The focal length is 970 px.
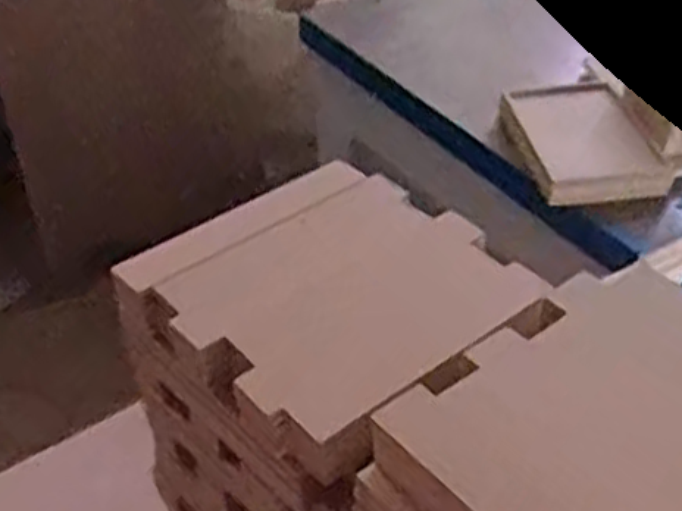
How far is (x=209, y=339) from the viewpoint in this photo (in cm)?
47.3

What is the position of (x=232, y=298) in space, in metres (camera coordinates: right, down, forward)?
(-0.055, 0.022, 0.492)

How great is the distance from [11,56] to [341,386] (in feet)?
4.435

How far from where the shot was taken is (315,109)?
3.877 ft

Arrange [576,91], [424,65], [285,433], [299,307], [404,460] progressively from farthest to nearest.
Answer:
[424,65] → [576,91] → [299,307] → [285,433] → [404,460]

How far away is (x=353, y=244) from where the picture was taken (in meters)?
0.532

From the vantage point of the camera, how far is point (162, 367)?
529mm

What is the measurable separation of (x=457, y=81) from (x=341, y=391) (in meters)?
0.639

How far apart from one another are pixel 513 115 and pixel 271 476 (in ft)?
1.759

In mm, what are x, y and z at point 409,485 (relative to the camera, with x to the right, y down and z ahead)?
(28, 95, 398)

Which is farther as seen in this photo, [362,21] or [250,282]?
[362,21]

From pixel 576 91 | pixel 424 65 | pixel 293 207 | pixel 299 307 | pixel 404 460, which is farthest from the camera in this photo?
pixel 424 65

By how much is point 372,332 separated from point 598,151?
0.461m

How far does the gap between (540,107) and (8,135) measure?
4.158ft

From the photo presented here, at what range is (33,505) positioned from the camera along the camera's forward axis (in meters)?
0.715

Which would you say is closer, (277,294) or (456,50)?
(277,294)

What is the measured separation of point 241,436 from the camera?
0.481 metres

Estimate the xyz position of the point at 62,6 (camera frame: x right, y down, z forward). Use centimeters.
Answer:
(-43.4, -38.8, 152.4)

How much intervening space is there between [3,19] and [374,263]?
1.283 m

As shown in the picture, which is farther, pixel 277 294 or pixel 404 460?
pixel 277 294

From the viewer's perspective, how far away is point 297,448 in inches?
17.37

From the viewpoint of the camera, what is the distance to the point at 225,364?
474 millimetres

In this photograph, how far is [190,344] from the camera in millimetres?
473
